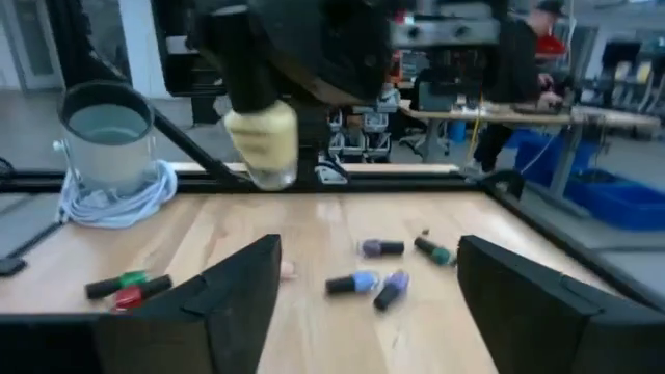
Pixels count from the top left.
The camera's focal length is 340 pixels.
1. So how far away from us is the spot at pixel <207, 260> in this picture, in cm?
Around 42.2 centimeters
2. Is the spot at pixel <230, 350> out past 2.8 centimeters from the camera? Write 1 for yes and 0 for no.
1
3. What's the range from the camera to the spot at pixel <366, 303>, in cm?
Around 36.0 centimeters
